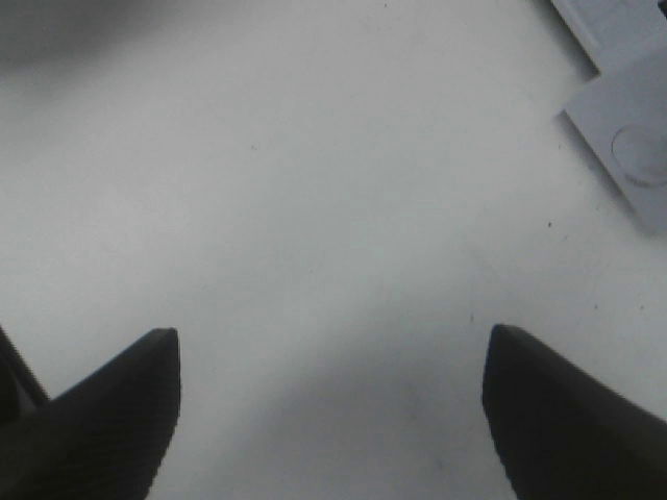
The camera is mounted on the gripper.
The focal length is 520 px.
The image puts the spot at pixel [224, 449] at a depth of 27.1 cm.
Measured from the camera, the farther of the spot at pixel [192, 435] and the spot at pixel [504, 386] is the spot at pixel [192, 435].
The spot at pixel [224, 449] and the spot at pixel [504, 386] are 20.2 cm apart.
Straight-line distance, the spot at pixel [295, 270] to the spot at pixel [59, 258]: 12.2 cm.
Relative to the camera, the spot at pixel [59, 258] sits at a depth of 27.3 cm.
